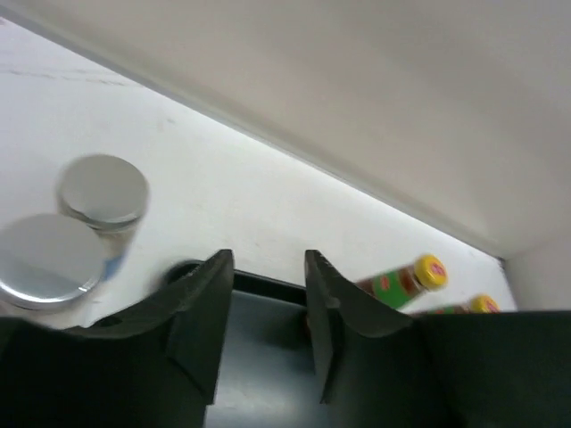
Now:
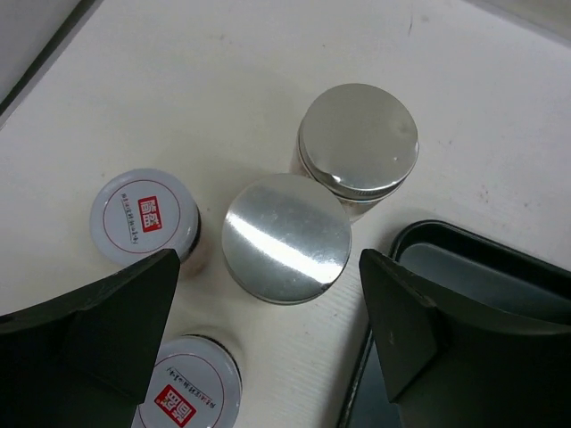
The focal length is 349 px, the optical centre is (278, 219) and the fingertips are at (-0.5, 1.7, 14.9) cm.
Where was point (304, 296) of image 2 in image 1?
[64, 297]
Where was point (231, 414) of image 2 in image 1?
out of view
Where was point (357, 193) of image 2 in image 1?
[106, 225]
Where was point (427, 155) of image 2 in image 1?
[183, 215]
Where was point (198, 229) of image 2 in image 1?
out of view
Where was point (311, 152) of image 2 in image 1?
[67, 199]
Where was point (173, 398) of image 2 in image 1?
out of view
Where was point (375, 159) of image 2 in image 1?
[117, 200]
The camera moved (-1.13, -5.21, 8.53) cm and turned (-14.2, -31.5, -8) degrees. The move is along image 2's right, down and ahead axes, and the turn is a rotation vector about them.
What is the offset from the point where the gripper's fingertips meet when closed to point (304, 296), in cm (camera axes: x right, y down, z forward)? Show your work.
Same point in image 1: (64, 297)
Lens distortion: small
With the camera's turn undone = (64, 297) rotated by (14.2, 31.5, 8) degrees = (278, 189)
Parallax in y = 189 - 296 = -107 px
Pixels from centre = 189 - 219 = -30 px
Depth = (focal length · move down - pixels from centre · move ahead) / parallax = (349 · (-5.21) - (-30) · 8.53) / (-107) = (-1818.29 - (-255.9)) / (-107) = -1562.39 / (-107) = 14.6 cm
Right of the camera = (x - centre x) · depth / focal length = (304 - 278) · 14.6 / 349 = 1.1 cm
Down from the camera = (y - centre y) · depth / focal length = (296 - 219) · 14.6 / 349 = 3.2 cm
From the fingertips = (right, down, depth) - fingertips = (1.1, 3.2, 14.6) - (-0.5, 1.7, 14.9) = (1.6, 1.5, -0.3) cm
If I closed now, would that point be between the fingertips? yes
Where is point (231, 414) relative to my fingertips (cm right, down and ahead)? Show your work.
Same point in image 1: out of view, so can't triangulate
Depth ≈ 18.5 cm
Right of the camera ≈ -2.5 cm
Down from the camera ≈ 10.5 cm
From the fingertips = (right, down, depth) - fingertips = (-2.5, 10.5, 18.5) - (-0.5, 1.7, 14.9) = (-2.0, 8.8, 3.6) cm
If I closed now, would that point be between the fingertips? no
